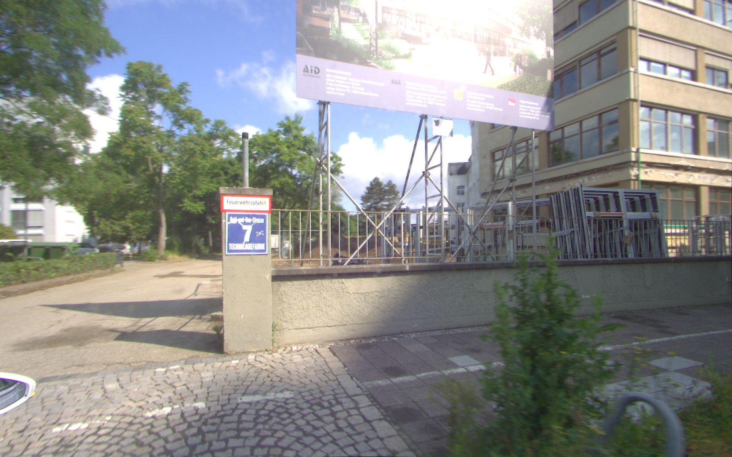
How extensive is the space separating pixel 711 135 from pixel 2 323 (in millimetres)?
32905

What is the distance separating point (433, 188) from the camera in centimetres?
648

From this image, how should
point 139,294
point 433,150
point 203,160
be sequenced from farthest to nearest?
1. point 203,160
2. point 139,294
3. point 433,150

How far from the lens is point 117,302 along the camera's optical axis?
928 centimetres

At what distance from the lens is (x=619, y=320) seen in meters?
6.73

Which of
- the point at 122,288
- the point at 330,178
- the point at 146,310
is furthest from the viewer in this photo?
the point at 330,178

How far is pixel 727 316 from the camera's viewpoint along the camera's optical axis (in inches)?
288

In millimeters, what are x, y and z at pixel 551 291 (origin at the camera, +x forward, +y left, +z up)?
(6482, -3213, -928)

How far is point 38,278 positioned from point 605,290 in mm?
16733

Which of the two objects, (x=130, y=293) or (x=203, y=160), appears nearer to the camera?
(x=130, y=293)

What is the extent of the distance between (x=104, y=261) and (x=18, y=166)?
8.46 meters

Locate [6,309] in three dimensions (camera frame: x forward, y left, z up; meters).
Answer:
(7.94, 7.63, -1.51)

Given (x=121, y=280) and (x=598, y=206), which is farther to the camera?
(x=121, y=280)

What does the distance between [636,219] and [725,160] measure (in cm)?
2204

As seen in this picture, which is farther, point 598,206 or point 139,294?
point 139,294

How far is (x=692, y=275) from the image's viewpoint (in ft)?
25.6

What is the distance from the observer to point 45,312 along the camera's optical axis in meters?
7.66

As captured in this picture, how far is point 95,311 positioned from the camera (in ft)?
26.4

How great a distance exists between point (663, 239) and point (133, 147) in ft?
95.0

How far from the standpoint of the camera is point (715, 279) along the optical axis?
26.5ft

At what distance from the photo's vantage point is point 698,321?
6808 millimetres

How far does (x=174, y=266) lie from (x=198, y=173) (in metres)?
10.1

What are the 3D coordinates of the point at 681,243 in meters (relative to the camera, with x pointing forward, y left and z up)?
(21.48, -18.09, -0.44)
